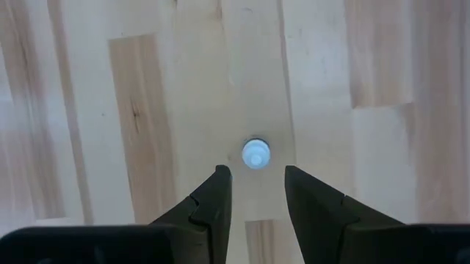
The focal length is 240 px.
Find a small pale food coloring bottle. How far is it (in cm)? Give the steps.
Pixel: (256, 155)
Opposite edges: (255, 138), (255, 169)
Size in the image = 169 - 138 = 31 px
True size ~ 1.9 cm
Distance = focal length * true size / size in the image = 240 * 1.9 / 31 = 14.7 cm
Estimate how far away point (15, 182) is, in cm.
19.8
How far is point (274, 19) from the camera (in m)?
0.173
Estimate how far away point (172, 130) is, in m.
0.186
